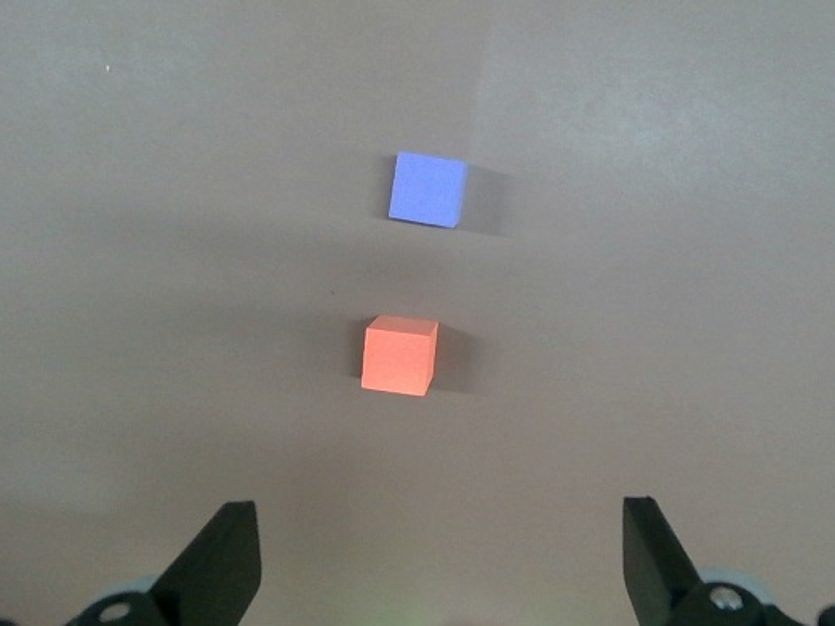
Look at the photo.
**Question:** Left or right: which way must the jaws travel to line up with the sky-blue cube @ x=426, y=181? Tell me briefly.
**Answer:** My answer: left.

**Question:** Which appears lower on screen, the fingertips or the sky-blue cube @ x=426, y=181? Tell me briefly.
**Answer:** The fingertips are lower in the photo.

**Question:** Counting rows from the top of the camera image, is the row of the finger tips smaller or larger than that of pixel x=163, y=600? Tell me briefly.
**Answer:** The row number is smaller for the finger tips.

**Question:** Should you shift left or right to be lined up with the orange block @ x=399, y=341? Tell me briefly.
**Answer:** Left, judging by the image.

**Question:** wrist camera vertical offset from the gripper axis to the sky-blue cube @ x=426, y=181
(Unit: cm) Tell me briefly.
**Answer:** Just 10.6 cm up.

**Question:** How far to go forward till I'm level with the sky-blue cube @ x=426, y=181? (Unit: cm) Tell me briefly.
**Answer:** That'd be 41.2 cm.

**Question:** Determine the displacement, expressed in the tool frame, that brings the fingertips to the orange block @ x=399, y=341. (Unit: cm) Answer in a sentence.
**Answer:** The gripper should go 6.4 cm left, 4.4 cm down and 42.4 cm forward.

